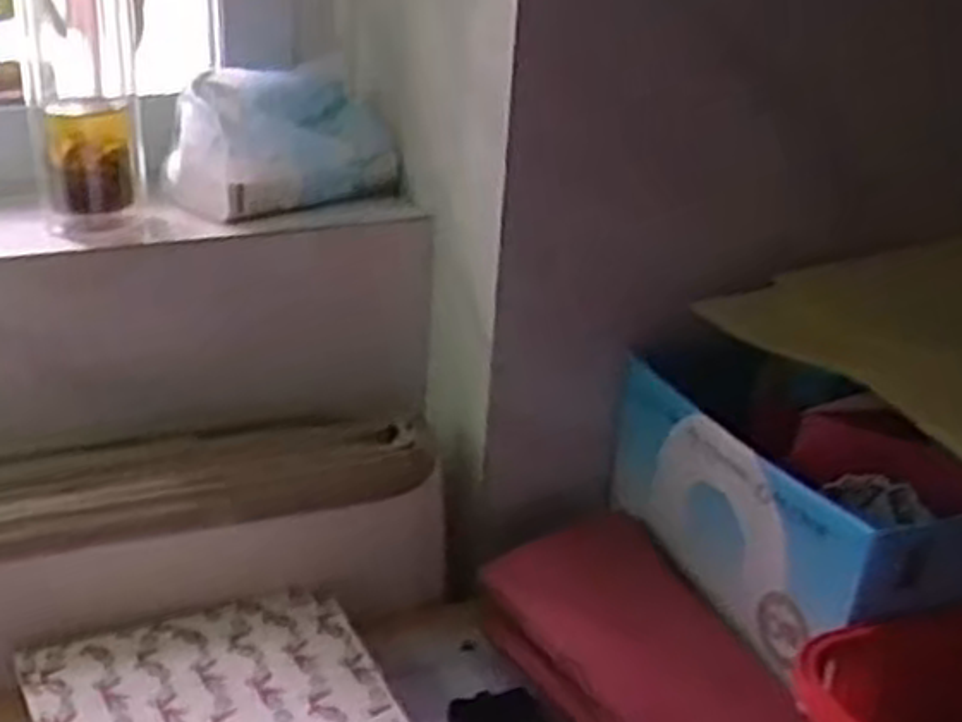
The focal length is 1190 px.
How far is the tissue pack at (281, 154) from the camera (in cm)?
75.2
